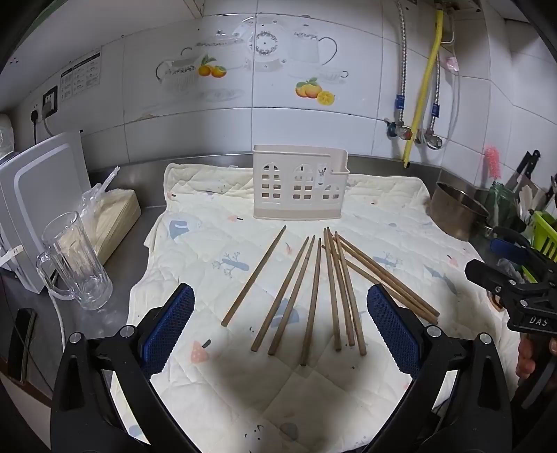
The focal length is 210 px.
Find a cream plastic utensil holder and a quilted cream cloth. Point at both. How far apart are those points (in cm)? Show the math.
Cream plastic utensil holder: at (299, 183), depth ≈ 40.4 cm
Quilted cream cloth: at (216, 223), depth ≈ 41.5 cm
Offset across the image ≈ 18.2 cm
Depth offset = 41.5 − 40.4 = 1.1 cm
Distance = √(offset across the image² + depth offset²) = √(18.2² + 1.1²) = 18.2 cm
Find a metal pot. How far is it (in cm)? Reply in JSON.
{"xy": [456, 213], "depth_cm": 38.7}
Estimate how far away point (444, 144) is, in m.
0.55
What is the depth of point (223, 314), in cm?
24.6
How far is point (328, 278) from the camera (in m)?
0.31
